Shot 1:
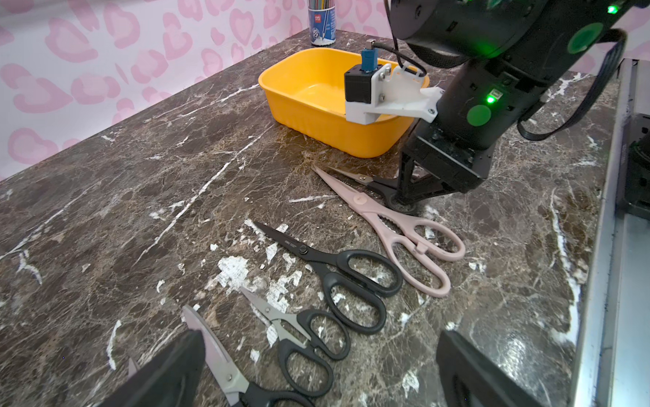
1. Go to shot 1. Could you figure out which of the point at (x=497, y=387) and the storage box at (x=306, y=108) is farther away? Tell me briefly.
the storage box at (x=306, y=108)
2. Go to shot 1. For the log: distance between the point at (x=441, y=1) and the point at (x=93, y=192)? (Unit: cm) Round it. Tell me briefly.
It's about 46 cm.
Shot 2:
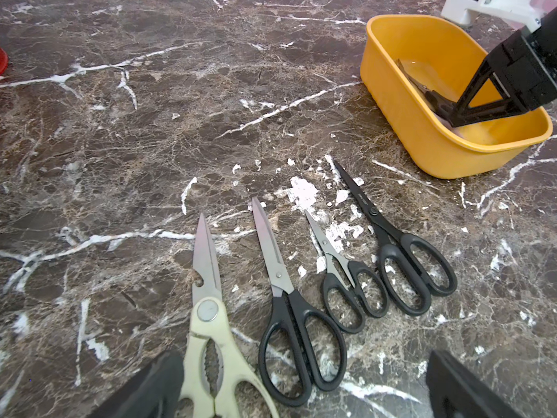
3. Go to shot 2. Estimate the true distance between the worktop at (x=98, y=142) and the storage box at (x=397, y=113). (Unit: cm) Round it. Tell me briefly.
That's roughly 34 cm.
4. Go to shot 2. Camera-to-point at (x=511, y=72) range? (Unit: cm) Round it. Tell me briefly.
Around 23 cm.
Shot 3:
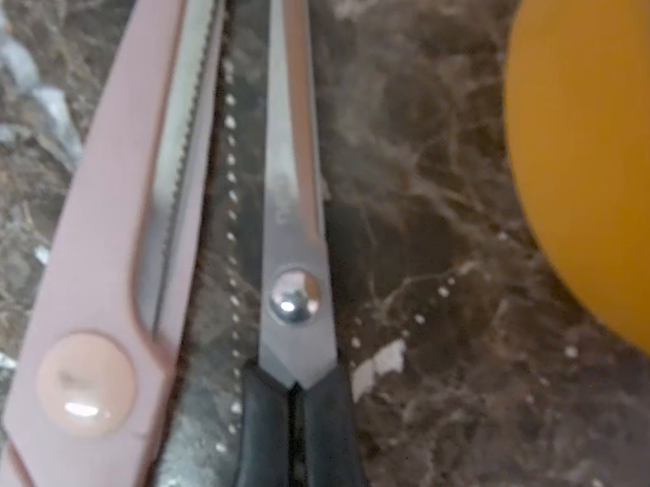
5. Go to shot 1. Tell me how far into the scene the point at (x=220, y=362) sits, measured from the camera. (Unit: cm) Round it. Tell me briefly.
Depth: 20 cm.
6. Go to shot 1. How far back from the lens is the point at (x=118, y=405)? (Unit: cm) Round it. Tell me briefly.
About 6 cm from the camera.
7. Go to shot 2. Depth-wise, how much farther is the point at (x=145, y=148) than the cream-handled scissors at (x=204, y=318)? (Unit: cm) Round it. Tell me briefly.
My estimate is 9 cm.
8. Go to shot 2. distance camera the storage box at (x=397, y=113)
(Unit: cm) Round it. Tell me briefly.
32 cm.
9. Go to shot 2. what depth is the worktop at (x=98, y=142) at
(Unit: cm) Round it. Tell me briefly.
It's about 30 cm away.
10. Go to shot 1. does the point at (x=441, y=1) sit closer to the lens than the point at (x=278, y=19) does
yes
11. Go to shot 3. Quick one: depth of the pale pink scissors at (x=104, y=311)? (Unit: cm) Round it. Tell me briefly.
Its depth is about 8 cm.
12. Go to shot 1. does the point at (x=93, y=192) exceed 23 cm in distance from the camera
yes
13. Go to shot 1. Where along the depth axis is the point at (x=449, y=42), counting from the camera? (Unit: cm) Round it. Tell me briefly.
Roughly 15 cm.
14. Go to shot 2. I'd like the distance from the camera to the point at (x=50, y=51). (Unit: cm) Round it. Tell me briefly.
37 cm or so.
